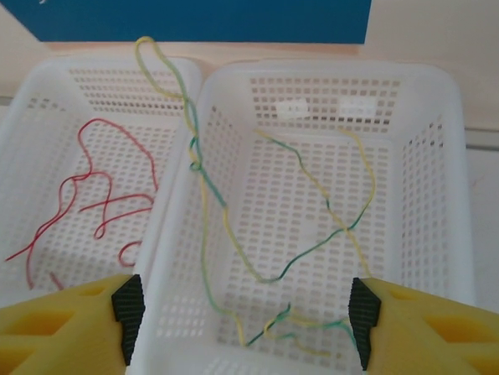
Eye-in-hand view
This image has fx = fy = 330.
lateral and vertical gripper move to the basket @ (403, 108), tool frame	0.174 metres right, 0.026 metres down
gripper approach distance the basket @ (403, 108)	0.289 metres
